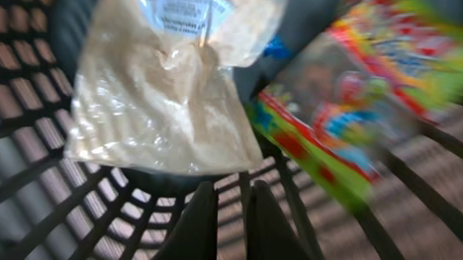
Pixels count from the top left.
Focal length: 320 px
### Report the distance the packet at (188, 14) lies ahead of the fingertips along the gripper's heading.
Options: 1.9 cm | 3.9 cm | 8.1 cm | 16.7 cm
16.7 cm

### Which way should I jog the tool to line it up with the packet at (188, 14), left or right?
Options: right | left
left

